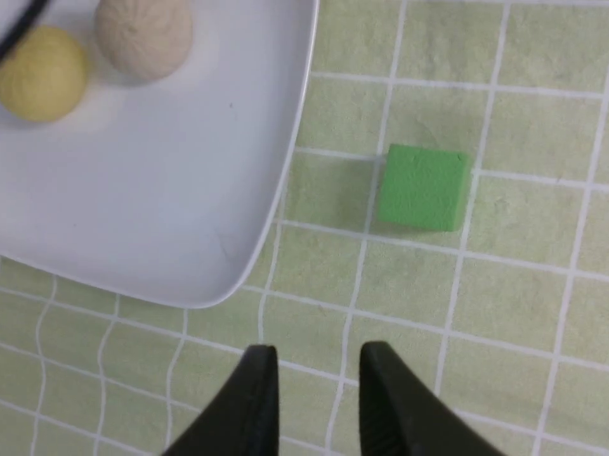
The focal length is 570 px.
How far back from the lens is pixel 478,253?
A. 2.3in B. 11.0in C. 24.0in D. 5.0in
B.
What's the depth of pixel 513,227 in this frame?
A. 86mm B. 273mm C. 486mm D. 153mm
B.
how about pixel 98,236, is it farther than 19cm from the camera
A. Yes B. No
A.
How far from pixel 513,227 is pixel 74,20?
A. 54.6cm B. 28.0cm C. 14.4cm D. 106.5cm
B.
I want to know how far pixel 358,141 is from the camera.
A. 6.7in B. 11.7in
B.
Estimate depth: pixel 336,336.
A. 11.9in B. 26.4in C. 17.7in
A.
